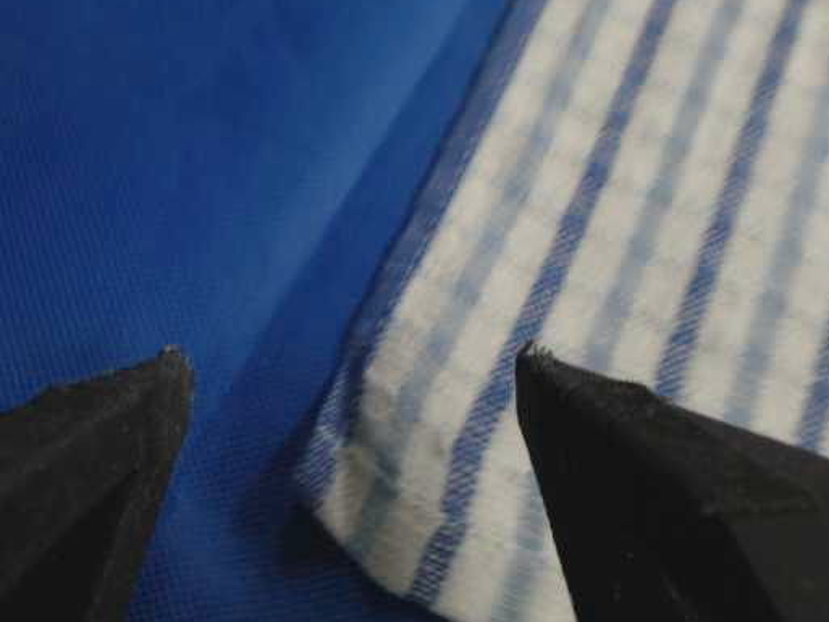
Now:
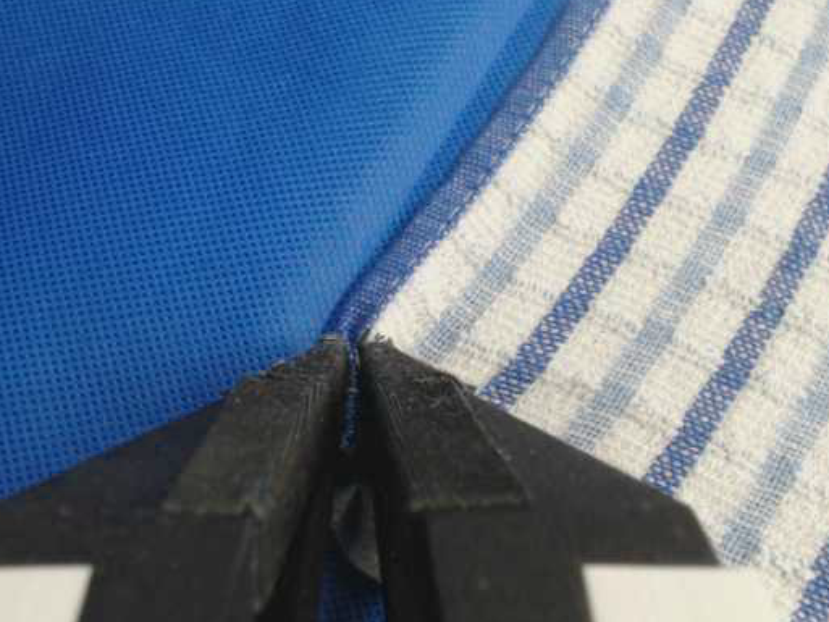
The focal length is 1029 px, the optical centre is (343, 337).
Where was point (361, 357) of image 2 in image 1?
moved
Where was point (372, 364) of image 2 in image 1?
on the gripper
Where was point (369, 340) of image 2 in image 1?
moved
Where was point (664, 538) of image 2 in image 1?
on the gripper
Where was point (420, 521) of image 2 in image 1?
on the gripper
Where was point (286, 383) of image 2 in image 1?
on the gripper
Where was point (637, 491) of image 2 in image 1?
on the gripper
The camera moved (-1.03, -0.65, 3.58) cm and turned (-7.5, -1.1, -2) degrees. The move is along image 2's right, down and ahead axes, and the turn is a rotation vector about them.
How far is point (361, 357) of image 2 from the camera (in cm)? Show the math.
Match in image 1: it moved, so can't triangulate
Estimated depth ≈ 15.6 cm
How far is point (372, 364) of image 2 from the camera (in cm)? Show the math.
Match in image 1: it moves with the camera, so can't triangulate
Estimated depth ≈ 14.6 cm
